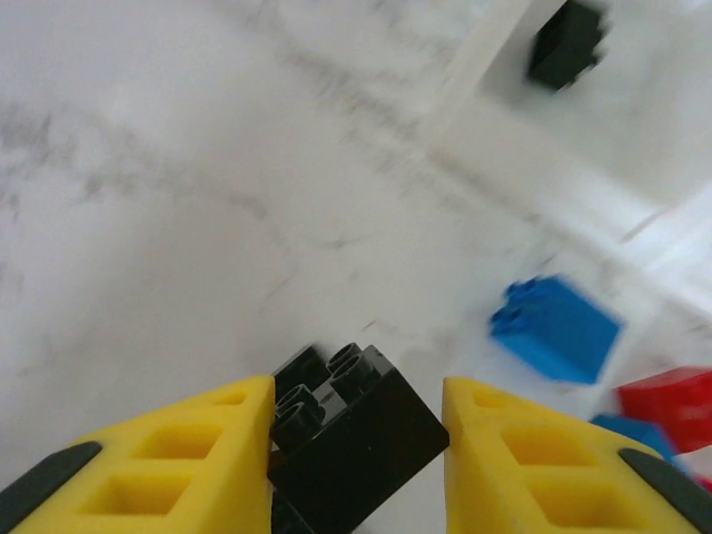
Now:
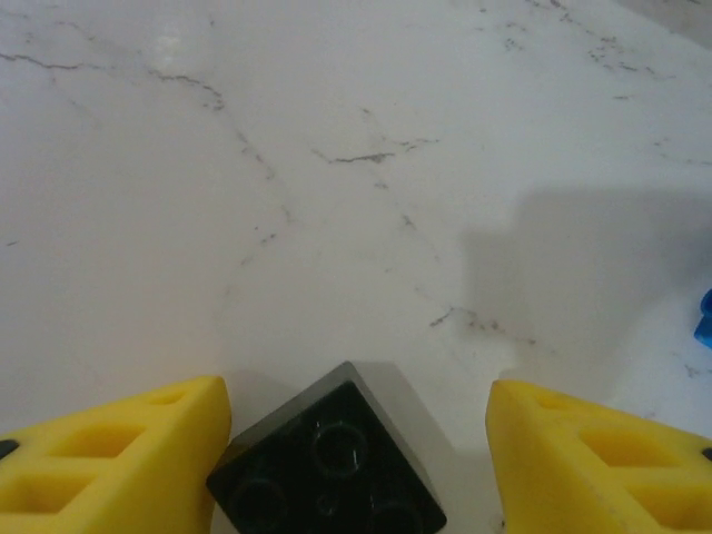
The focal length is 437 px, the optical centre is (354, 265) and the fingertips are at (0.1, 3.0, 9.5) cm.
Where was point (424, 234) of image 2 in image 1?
[363, 283]
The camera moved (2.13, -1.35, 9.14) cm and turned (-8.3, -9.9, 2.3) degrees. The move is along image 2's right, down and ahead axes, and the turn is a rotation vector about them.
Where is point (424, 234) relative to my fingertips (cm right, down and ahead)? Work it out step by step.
Match in image 1: (363, 283)
Lens distortion: small, but the parallax is too slight for a reliable depth
Depth ≈ 9.8 cm
Right of the camera = (x - centre x) × depth / focal length = (424 - 354) × 9.8 / 437 = 1.6 cm
Down from the camera = (y - centre y) × depth / focal length = (234 - 265) × 9.8 / 437 = -0.7 cm
Offset = (right, down, depth) - fingertips = (1.6, -0.7, 9.8) - (0.1, 3.0, 9.5) = (1.5, -3.7, 0.3) cm
Is that point where the fingertips would close? no
